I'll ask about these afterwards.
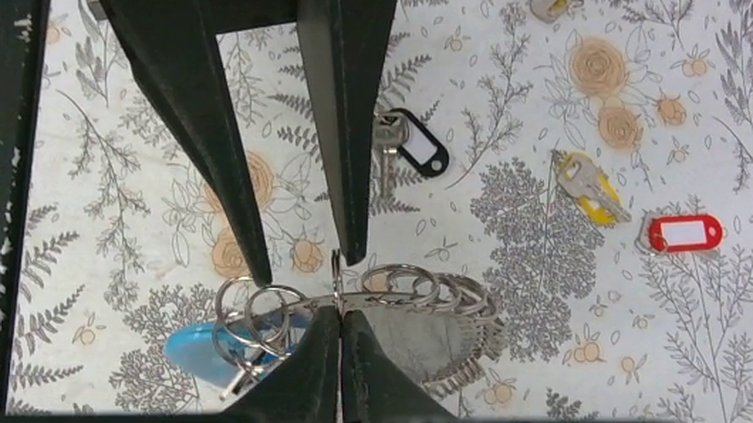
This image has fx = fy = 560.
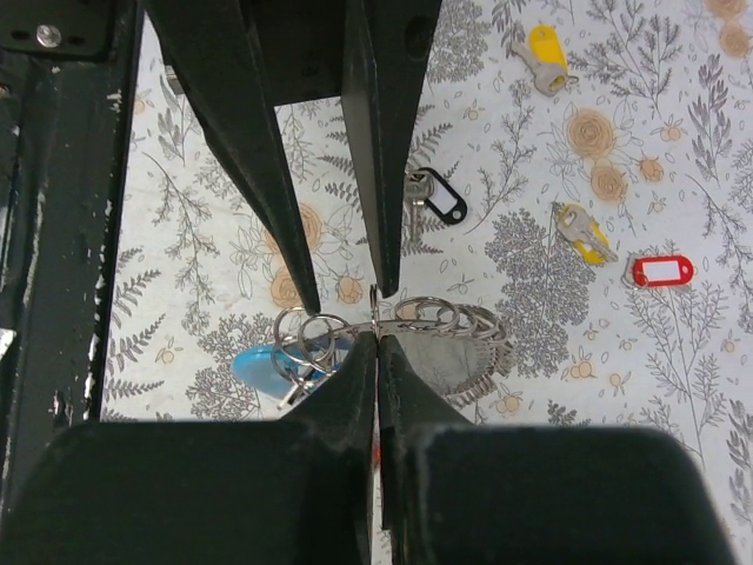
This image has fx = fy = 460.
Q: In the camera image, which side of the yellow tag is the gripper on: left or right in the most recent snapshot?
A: left
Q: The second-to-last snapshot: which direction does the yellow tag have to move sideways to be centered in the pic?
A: left
